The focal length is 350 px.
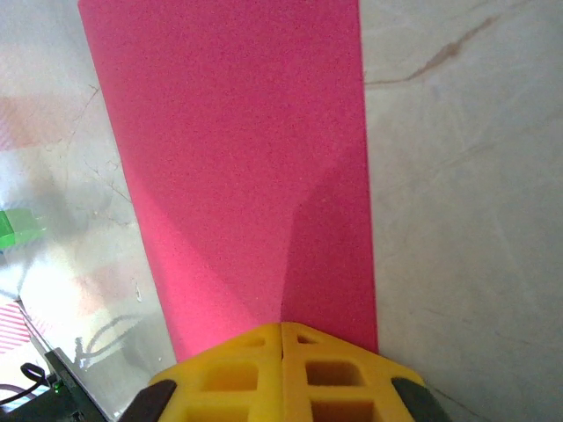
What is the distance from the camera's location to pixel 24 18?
16.2cm

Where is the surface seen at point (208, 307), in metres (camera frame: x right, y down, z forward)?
(-0.024, 0.033, 0.119)

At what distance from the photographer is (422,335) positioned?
6.5cm

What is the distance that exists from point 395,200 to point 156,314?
13.1cm

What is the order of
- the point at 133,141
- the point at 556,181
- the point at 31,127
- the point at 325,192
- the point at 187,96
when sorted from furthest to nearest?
the point at 31,127, the point at 133,141, the point at 187,96, the point at 325,192, the point at 556,181

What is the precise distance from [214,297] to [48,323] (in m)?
0.402

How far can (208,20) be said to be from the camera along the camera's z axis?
0.079 meters

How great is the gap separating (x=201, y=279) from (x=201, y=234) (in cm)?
1.8

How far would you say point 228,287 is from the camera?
0.349ft

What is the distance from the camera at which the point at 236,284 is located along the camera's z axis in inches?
4.05

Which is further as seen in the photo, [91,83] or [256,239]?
[91,83]

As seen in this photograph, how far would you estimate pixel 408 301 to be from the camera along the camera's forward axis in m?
0.065

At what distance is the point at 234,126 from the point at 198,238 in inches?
1.68

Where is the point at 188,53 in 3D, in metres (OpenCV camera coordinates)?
(-0.022, -0.040, 0.086)

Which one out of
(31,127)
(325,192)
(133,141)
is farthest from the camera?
(31,127)

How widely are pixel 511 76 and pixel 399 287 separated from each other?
0.127ft

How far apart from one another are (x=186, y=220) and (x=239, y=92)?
0.163ft

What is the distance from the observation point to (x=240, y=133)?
0.269 ft

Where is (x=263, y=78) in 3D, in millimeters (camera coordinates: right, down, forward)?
(-3, -28, 72)

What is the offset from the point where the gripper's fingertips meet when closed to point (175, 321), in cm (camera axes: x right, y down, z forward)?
(-4.4, 1.0, 5.0)

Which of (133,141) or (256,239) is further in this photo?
(133,141)

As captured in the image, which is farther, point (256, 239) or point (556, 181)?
point (256, 239)

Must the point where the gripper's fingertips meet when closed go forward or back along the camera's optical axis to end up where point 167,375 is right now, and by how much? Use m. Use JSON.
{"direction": "back", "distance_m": 0.027}

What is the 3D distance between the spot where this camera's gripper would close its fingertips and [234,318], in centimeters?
2.3

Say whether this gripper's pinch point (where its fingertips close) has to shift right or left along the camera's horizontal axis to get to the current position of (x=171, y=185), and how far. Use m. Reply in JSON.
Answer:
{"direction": "left", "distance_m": 0.036}

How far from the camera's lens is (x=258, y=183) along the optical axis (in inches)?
3.26

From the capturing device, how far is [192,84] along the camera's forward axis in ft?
0.293
